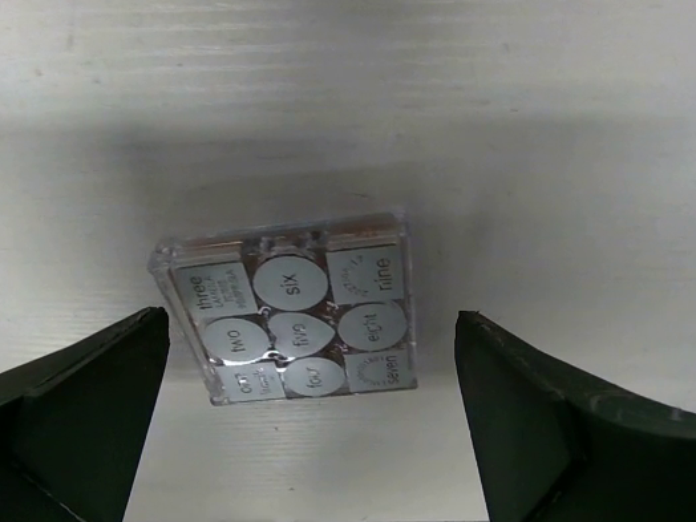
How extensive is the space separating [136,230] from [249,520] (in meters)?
0.179

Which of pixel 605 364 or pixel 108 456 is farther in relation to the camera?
pixel 605 364

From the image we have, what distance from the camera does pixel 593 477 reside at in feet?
0.240

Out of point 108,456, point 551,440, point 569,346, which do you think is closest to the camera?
point 551,440

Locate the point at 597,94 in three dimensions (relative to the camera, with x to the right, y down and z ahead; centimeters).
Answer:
(5.8, -3.8, 12.2)

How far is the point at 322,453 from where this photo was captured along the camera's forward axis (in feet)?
0.714

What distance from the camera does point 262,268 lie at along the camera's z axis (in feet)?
0.447

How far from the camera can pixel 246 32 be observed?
0.110 meters

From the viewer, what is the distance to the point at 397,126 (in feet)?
0.412

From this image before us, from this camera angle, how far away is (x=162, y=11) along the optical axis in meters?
0.107

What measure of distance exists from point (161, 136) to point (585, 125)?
10.2cm

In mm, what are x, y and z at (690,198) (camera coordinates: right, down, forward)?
(91, -17, 142)

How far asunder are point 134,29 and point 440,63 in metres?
0.067

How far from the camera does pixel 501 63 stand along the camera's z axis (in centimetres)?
11.7

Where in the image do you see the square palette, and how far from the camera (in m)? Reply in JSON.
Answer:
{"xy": [291, 318], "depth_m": 0.147}

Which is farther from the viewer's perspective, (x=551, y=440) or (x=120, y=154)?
(x=120, y=154)

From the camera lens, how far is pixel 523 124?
4.97 inches

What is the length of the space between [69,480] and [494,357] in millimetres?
88
